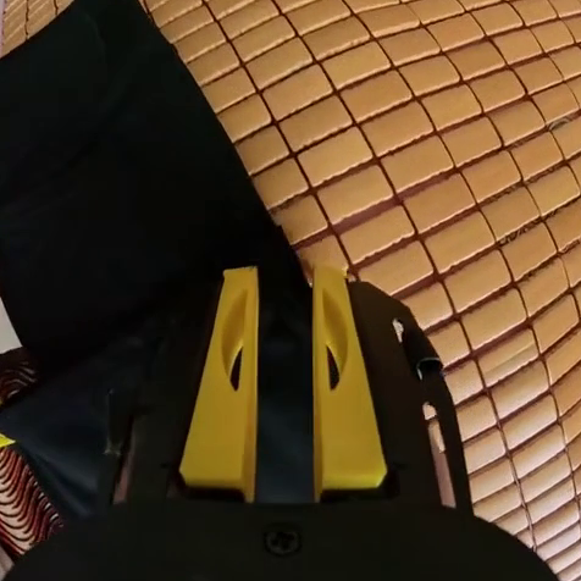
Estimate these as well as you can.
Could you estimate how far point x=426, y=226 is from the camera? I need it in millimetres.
From the lens, point x=426, y=226 is about 178 mm away.
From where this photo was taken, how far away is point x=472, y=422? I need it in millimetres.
Point x=472, y=422 is at a depth of 178 mm.
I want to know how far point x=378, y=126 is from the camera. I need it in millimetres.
Point x=378, y=126 has a depth from the camera of 179 mm.
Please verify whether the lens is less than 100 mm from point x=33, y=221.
no
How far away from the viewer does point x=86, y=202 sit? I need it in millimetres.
The distance from the camera to point x=86, y=202 comes out to 188 mm.
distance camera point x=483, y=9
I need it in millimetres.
The camera is separated from point x=483, y=9 by 170 mm.
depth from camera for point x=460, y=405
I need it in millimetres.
From the lens, point x=460, y=405 is about 180 mm away.
